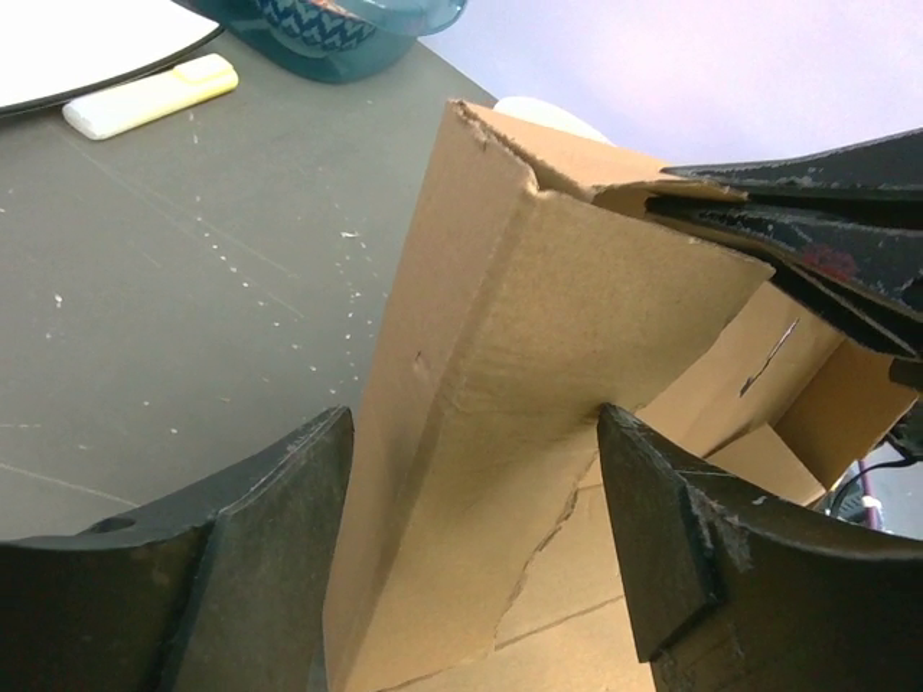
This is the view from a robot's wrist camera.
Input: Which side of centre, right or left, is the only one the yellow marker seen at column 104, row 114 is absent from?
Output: Right.
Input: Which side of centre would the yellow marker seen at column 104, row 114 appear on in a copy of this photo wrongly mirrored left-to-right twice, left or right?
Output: Left.
